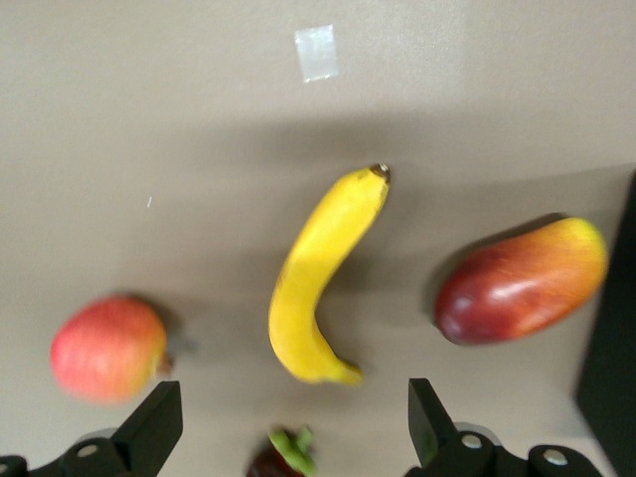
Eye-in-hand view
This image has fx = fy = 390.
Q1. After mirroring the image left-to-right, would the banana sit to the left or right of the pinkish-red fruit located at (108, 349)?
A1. left

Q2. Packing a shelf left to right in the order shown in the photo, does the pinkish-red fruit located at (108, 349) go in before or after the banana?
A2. before

